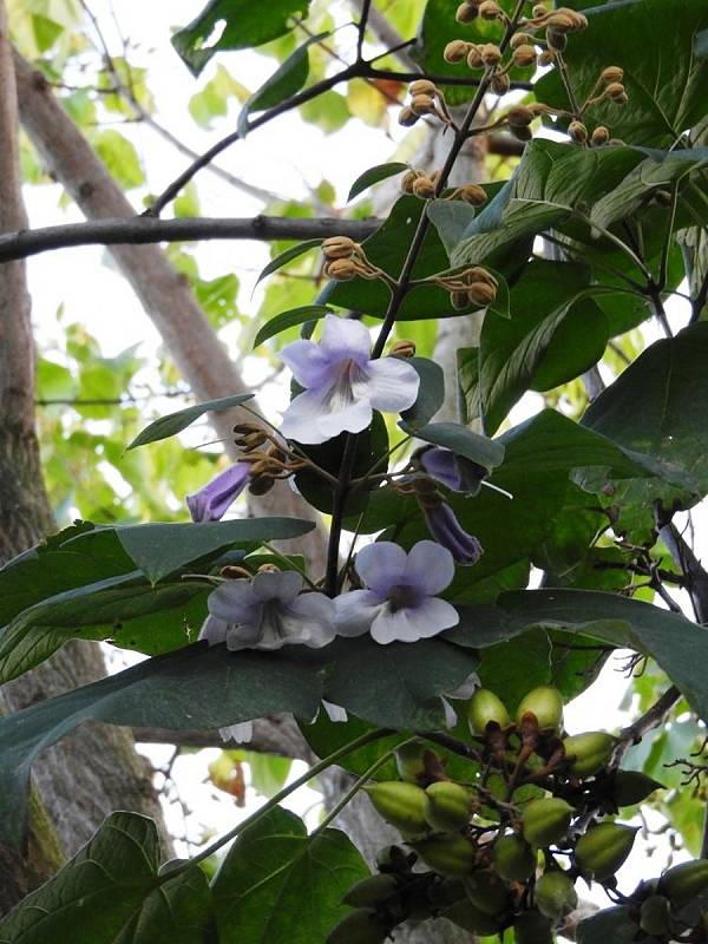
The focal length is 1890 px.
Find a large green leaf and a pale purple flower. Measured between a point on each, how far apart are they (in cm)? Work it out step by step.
Large green leaf: pixel (200, 539), depth ≈ 75.7 cm
Pale purple flower: pixel (342, 382), depth ≈ 84.0 cm
Difference in the image plane ≈ 8.8 cm
Depth difference = 84.0 - 75.7 = 8.3 cm
Straight-line distance = √(difference in the image plane² + depth difference²) = √(8.8² + 8.3²) = 12.1 cm
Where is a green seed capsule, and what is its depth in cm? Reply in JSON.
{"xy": [447, 853], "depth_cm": 76.2}
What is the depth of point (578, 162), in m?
0.90
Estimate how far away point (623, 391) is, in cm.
97.7
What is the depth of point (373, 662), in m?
0.79
